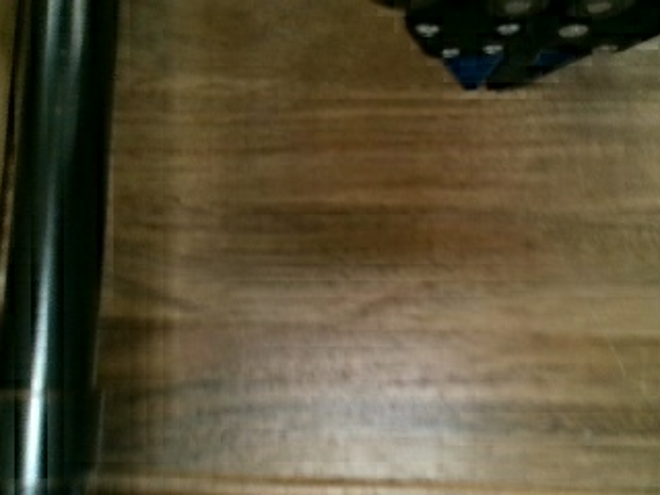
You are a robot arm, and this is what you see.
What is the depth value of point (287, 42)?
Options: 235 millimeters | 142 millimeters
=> 235 millimeters
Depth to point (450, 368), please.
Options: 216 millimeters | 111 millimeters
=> 216 millimeters
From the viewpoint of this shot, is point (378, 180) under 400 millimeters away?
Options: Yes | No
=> Yes
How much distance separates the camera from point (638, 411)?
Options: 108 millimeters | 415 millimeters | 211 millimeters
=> 211 millimeters
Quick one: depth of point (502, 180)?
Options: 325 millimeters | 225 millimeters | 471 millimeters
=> 225 millimeters
